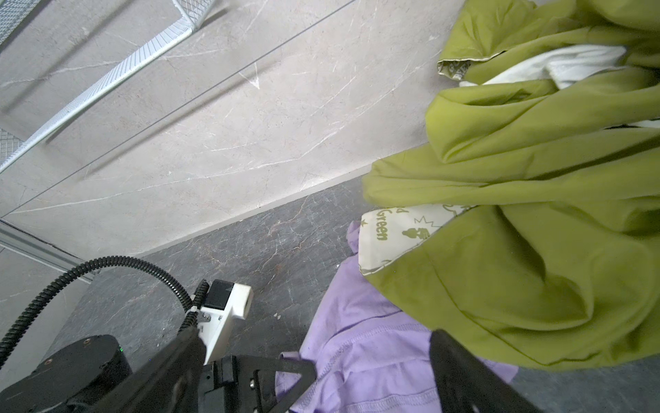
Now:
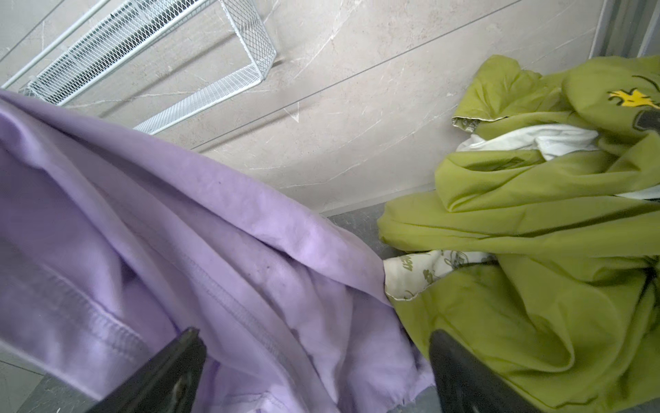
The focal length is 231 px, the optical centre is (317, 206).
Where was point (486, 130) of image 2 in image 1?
[479, 73]
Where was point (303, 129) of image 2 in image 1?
[266, 97]
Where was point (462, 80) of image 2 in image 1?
[446, 17]
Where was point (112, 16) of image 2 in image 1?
out of view
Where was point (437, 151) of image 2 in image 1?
[421, 109]
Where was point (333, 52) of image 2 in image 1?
out of view
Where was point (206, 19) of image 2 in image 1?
out of view
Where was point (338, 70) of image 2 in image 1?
[298, 15]
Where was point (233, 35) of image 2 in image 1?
out of view
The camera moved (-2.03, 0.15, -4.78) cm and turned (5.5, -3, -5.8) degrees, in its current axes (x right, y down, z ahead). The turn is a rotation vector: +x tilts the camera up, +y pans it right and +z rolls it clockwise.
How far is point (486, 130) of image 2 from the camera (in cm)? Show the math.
In image 1: (479, 73)
Lens distortion: small, but non-square pixels can throw off triangulation
Estimated depth ~ 29.8 cm
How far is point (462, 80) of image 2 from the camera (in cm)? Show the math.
In image 1: (446, 17)
Lens distortion: small, but non-square pixels can throw off triangulation
Estimated depth ~ 36.1 cm
